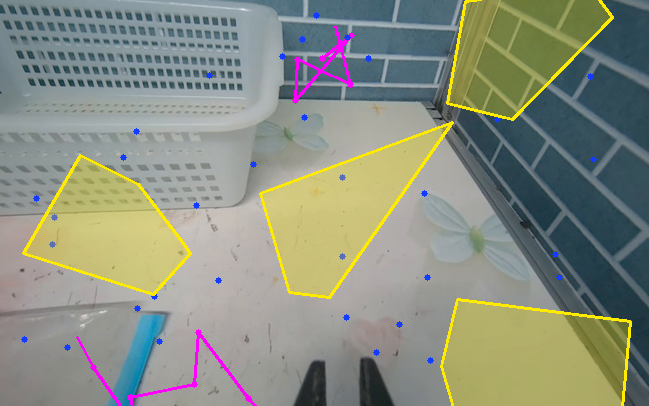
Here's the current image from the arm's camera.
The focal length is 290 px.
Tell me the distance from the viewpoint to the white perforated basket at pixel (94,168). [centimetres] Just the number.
22.2
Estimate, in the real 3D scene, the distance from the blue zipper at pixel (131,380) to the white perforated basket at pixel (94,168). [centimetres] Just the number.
14.0
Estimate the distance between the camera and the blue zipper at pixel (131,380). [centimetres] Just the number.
17.9
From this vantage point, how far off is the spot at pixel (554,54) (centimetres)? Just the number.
31.9
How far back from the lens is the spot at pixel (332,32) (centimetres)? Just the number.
41.4
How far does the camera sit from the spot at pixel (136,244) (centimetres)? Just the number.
24.8
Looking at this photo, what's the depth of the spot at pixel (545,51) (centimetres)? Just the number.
33.0
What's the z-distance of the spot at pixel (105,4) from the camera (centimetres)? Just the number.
34.8
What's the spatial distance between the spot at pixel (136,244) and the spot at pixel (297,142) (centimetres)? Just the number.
19.1
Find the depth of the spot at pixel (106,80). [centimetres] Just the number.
38.7
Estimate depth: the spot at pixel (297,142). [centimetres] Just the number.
35.7
